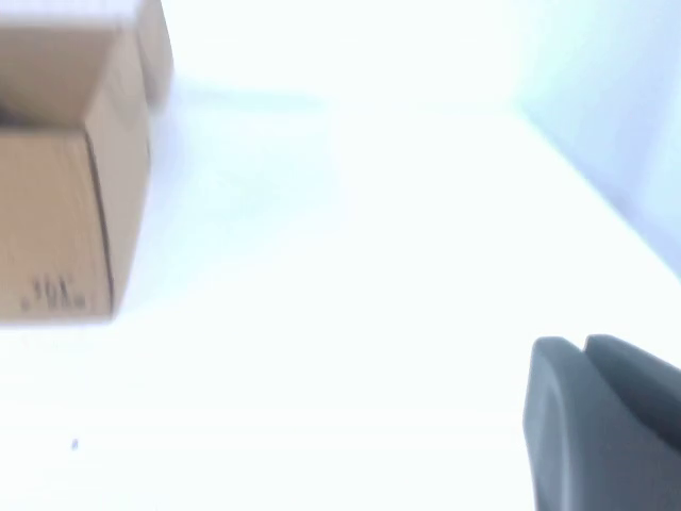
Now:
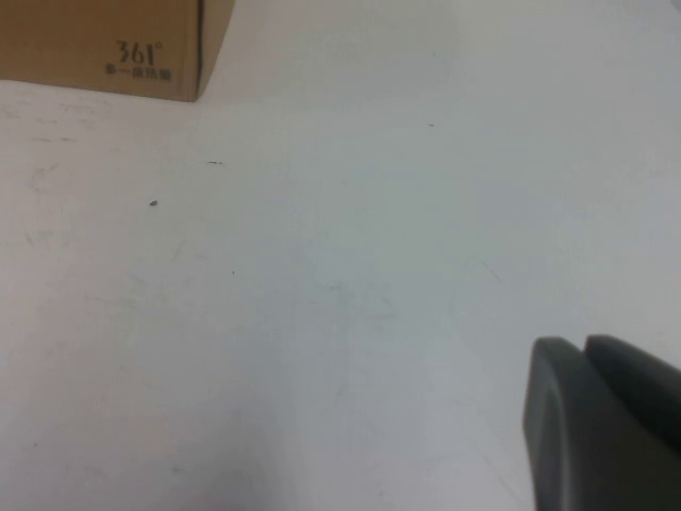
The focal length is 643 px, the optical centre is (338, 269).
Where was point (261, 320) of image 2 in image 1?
out of view
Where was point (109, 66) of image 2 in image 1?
[24, 303]
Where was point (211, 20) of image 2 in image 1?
[118, 242]
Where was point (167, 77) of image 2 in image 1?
[81, 303]
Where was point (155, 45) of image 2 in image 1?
[67, 278]
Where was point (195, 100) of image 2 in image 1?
[111, 313]
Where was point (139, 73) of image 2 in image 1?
[54, 305]
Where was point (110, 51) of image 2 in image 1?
[23, 289]
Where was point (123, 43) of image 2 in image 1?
[37, 283]
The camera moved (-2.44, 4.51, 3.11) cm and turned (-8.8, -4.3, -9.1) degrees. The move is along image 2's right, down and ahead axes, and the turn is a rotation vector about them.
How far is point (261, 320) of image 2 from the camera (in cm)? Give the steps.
Match in image 1: out of view, so can't triangulate
Depth by eye ~ 26.9 cm
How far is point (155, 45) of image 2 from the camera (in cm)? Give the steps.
Match in image 1: (67, 278)
Lens distortion: small
Corrected for the turn = (67, 278) rotated by (8.8, 4.3, 9.1) degrees = (128, 141)
Parallax in y = 141 - 45 = 96 px
Pixels from centre = 141 - 269 = -128 px
Depth = (focal length * move down - pixels from centre * move ahead) / parallax = (643 * 4.51 - (-128) * 3.11) / 96 = (2899.93 - (-398.08)) / 96 = 3298.01 / 96 = 34.4 cm
